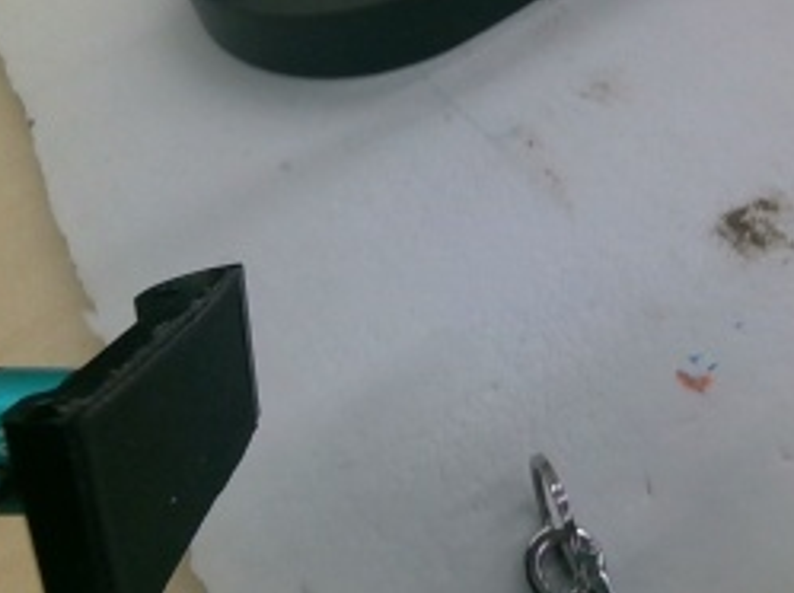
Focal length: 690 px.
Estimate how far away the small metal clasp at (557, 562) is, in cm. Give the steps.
True span ≈ 1.8 cm
Edges: (528, 575), (598, 546)
Span in the image = sqrt((598 - 528)^2 + (575 - 546)^2) = 76 px
Depth = focal length * true span / span in the image = 690 * 1.8 / 76 = 16.3 cm
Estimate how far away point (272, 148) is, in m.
0.246
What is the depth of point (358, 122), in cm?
24.8
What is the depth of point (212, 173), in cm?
24.3
